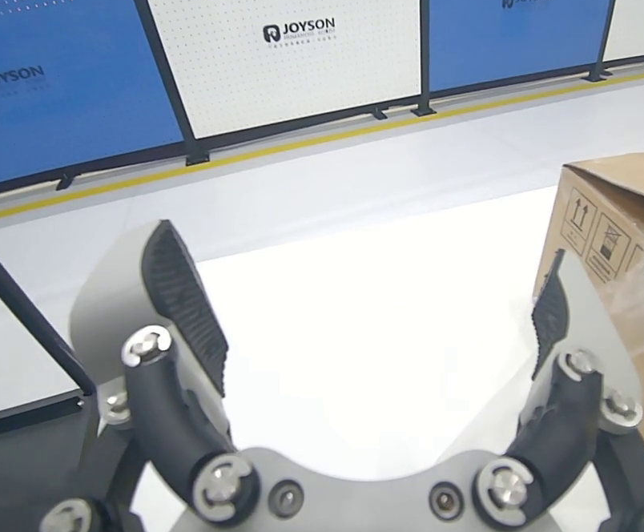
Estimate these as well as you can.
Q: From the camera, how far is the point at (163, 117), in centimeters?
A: 209.3
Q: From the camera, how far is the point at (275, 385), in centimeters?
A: 36.9
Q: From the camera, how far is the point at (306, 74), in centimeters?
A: 214.8
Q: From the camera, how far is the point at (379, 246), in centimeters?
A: 49.8
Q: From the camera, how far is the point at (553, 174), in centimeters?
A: 165.3
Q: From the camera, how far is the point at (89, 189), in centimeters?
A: 216.7
